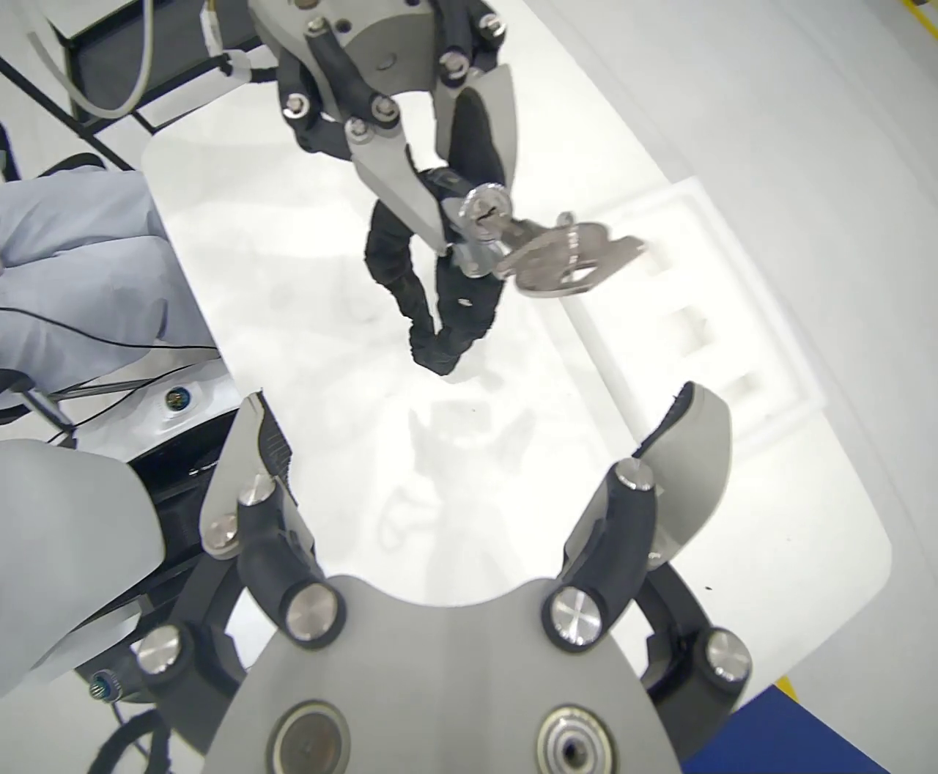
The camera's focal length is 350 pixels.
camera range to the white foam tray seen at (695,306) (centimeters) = 39
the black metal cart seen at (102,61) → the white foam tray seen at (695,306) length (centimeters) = 138
